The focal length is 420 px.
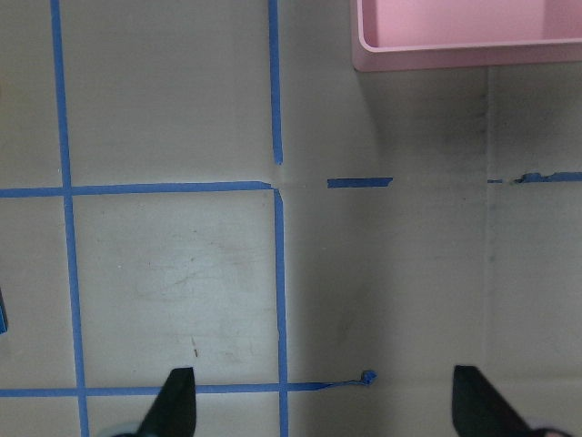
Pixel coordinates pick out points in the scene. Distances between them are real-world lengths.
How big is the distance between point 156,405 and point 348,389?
1.387 ft

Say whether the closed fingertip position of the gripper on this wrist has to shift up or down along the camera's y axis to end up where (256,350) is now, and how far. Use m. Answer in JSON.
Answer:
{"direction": "down", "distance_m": 0.096}

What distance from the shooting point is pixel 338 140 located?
1.560ft

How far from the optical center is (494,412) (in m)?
0.115

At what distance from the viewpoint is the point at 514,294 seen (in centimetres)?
49.1

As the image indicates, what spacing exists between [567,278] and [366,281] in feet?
0.771

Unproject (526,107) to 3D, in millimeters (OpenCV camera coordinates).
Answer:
(261, -126, 472)

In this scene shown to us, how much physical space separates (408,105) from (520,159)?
0.142 meters

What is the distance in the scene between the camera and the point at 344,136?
47.5cm

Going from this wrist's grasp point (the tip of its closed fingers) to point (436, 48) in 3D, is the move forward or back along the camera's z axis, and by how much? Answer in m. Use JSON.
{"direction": "forward", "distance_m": 0.211}

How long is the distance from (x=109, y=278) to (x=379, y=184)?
33.0cm

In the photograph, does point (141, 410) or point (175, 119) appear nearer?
point (175, 119)

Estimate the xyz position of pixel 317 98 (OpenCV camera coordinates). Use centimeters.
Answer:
(2.7, -13.6, 47.1)

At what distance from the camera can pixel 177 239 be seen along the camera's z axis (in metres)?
0.486

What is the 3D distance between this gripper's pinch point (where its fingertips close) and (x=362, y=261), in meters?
0.334

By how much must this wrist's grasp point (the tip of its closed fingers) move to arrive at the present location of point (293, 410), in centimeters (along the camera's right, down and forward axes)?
(-1.3, 16.9, 34.3)

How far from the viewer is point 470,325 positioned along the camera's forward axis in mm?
494

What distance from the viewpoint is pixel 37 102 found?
0.472 metres

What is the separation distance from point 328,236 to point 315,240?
0.017 metres

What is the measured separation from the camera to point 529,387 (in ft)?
1.643

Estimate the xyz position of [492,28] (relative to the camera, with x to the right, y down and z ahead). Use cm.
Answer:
(21.8, -21.0, 46.2)

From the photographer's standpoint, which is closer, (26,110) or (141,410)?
(26,110)

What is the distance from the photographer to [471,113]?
18.60 inches

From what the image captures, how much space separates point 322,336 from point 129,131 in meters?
0.322
